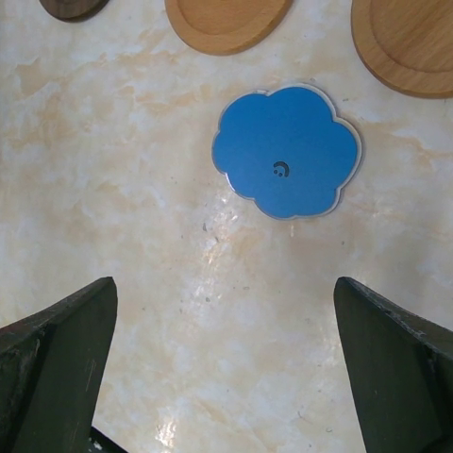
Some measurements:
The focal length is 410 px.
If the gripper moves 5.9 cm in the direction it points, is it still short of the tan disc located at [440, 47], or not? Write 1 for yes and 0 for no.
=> 1
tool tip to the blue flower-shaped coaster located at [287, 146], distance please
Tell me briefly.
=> Estimated at 11.1 cm.
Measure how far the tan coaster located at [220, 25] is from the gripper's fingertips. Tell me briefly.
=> 17.1 cm.
